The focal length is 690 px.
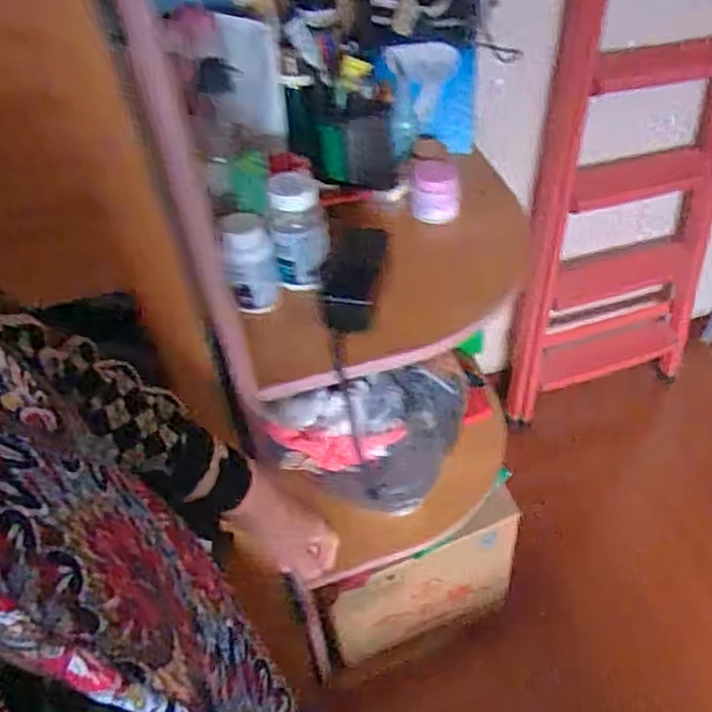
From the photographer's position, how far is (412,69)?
93.9 centimetres

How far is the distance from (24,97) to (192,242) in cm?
14.0

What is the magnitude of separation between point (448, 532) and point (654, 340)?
0.893m

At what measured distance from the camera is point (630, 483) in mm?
1992

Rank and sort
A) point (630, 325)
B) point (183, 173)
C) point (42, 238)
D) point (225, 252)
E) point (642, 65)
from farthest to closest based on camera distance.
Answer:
point (630, 325), point (642, 65), point (225, 252), point (42, 238), point (183, 173)

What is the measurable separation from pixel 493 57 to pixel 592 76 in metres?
0.221

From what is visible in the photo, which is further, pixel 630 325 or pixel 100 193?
pixel 630 325

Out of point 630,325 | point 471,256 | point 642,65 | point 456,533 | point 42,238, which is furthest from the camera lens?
point 630,325

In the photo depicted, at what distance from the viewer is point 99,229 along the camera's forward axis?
23.06 inches

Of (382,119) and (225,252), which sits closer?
(225,252)

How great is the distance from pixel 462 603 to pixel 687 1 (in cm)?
115.6

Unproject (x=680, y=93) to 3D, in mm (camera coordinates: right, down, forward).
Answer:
(629, -508, 1247)

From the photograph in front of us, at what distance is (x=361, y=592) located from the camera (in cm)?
107.3

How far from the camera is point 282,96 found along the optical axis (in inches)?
36.50

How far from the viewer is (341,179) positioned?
39.04 inches

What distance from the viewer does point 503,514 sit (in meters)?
1.119

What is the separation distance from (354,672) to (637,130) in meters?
1.238

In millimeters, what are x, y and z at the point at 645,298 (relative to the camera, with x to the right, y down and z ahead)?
(749, -149, 1669)

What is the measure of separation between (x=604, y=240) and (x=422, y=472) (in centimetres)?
83.9

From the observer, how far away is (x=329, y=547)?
686 millimetres

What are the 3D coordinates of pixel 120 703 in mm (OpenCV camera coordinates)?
(-53, 81, 172)

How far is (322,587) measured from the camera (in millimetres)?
1027

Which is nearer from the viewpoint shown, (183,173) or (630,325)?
(183,173)
